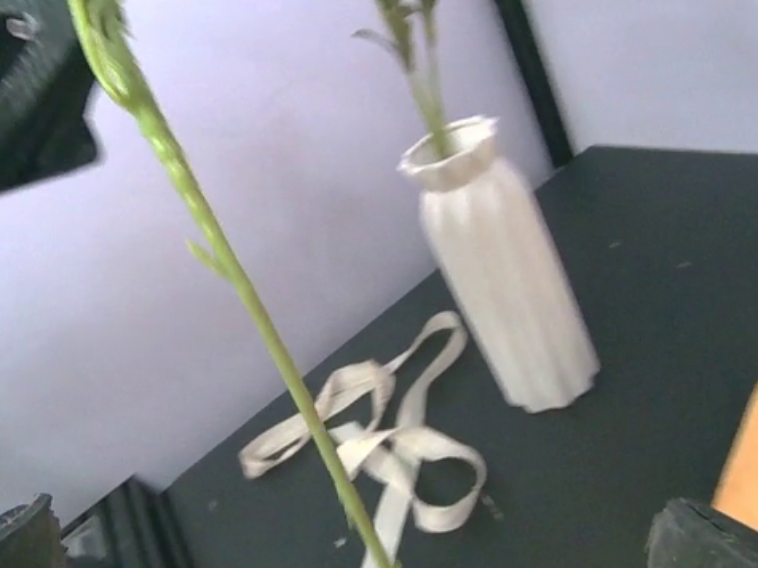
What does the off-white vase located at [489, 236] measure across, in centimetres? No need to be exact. 8 cm
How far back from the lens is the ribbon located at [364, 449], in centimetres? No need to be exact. 56 cm
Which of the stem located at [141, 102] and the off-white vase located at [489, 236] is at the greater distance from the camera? The off-white vase
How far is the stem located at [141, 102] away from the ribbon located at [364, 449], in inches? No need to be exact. 17 in
